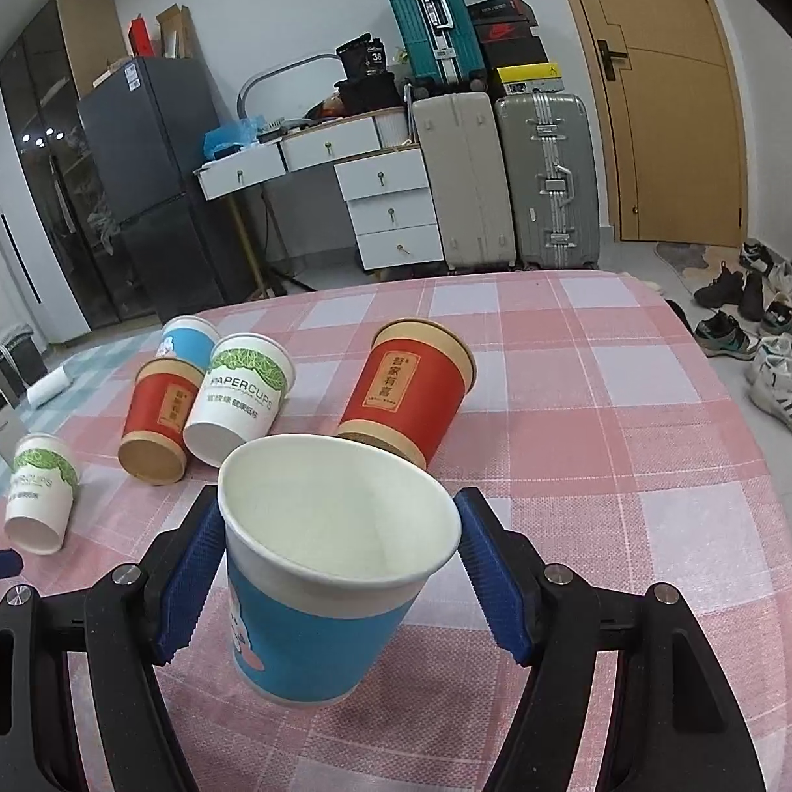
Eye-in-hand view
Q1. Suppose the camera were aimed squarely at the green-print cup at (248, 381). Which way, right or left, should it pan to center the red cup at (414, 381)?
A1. Right

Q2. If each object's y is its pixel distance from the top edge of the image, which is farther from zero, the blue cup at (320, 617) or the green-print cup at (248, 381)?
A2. The blue cup

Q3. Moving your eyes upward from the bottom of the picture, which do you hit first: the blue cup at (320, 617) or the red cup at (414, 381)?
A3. The blue cup

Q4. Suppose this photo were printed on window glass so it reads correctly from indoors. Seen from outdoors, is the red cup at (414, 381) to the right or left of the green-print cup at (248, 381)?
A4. Left

